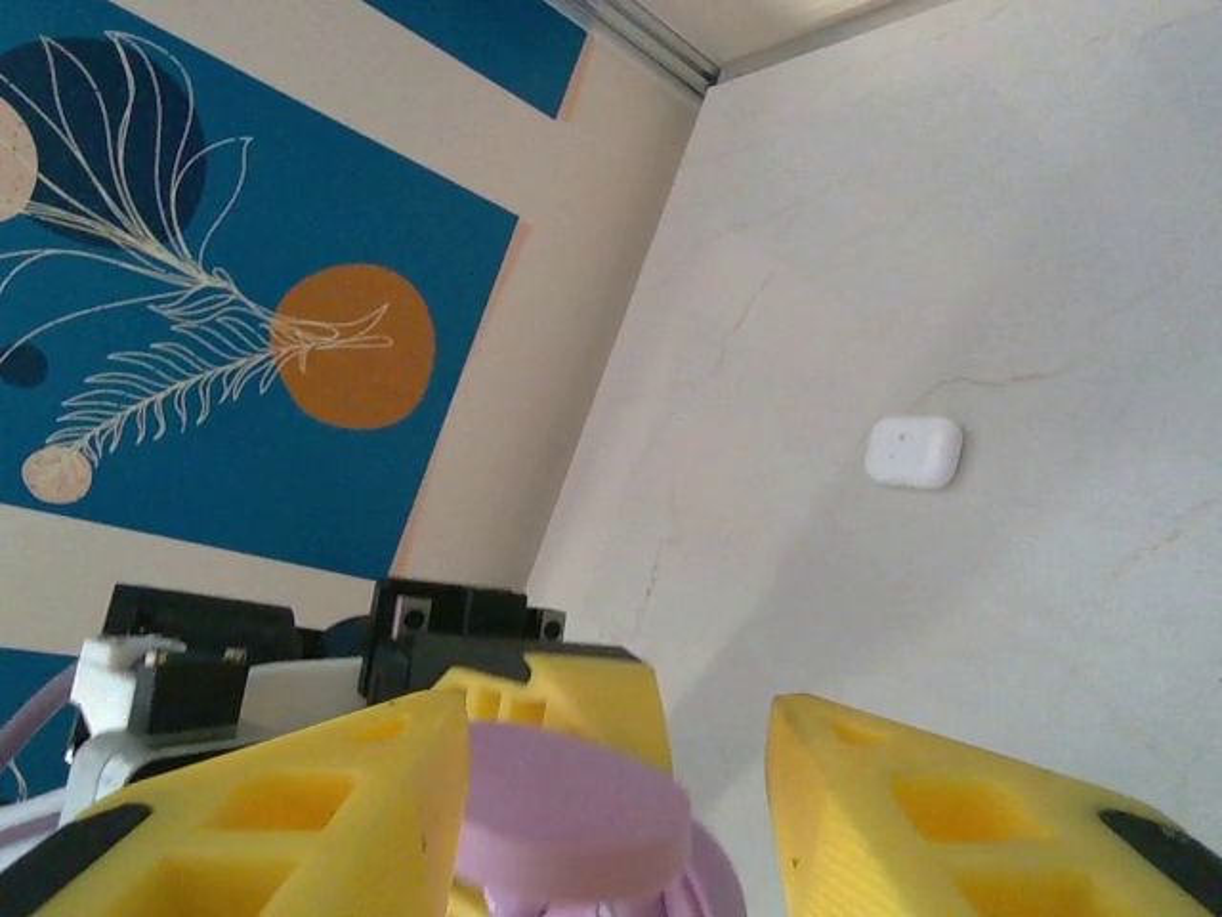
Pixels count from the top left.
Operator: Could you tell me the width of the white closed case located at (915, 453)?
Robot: 0.057 m
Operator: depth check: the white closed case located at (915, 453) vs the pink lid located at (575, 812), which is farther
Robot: the white closed case
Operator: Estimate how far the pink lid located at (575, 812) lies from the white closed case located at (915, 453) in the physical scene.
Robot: 0.391 m
